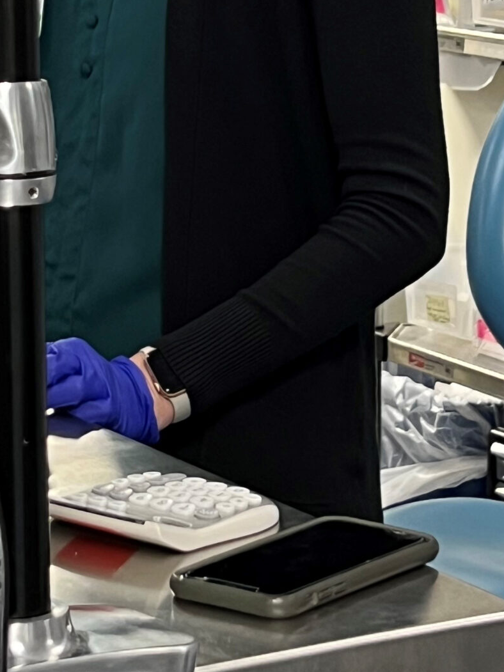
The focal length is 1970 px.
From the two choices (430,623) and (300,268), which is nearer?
(430,623)

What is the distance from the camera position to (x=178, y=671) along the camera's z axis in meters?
0.95

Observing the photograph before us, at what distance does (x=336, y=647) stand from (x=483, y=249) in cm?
91

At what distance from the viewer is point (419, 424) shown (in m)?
2.85

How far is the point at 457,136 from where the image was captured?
3.17 metres

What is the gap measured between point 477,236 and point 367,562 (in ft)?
2.74

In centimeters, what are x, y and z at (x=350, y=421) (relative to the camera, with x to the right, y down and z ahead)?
(8, 7, 158)

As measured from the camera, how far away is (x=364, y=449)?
1589 mm

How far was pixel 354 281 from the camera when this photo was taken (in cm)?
149

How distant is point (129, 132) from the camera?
1.57m

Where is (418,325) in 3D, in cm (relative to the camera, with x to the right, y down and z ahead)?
(23, -1, 270)

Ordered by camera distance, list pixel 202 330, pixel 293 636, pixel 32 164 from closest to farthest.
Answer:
pixel 32 164 → pixel 293 636 → pixel 202 330

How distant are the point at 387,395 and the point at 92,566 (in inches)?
71.8

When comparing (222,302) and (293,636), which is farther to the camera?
(222,302)

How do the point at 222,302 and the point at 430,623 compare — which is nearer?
the point at 430,623

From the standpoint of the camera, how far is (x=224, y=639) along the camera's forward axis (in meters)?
1.01

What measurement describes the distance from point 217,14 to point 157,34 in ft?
0.21

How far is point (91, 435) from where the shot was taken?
137 centimetres

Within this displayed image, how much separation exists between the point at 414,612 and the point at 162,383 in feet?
1.40

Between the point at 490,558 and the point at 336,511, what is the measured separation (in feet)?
0.76

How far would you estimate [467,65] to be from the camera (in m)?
2.82

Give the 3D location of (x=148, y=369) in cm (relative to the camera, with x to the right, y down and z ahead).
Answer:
(-7, 2, 144)

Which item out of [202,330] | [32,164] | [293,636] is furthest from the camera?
[202,330]
